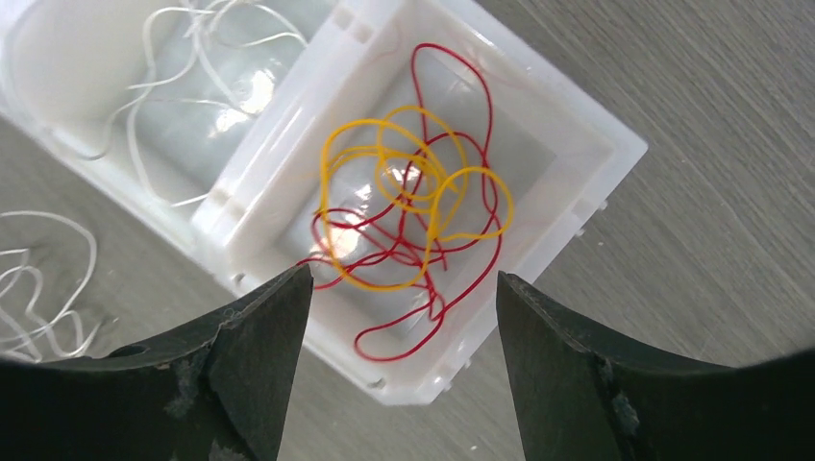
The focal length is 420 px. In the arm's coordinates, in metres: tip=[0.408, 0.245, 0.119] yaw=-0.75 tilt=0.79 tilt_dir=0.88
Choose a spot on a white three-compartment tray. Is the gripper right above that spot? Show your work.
White three-compartment tray: pixel (238, 158)
Where the gripper would land: (413, 244)
Error right in the picture ≈ -0.069 m
Error up in the picture ≈ 0.045 m
Picture right, in the arm's axes = (cos(yaw), sin(yaw)) = (cos(-0.75), sin(-0.75)) = (0.732, -0.682)
Picture up, in the arm's axes = (-sin(yaw), cos(yaw)) = (0.682, 0.732)
Move = error right × picture right + error up × picture up = -0.069 × (0.732, -0.682) + 0.045 × (0.682, 0.732) = (-0.020, 0.080) m
Target = tip + move = (0.408, 0.245) + (-0.020, 0.080) = (0.388, 0.325) m
Distance to move = √((-0.020)² + 0.080²) = 0.082 m
Lined up (within 0.02 m)? 0.082 ≥ 0.02, so no
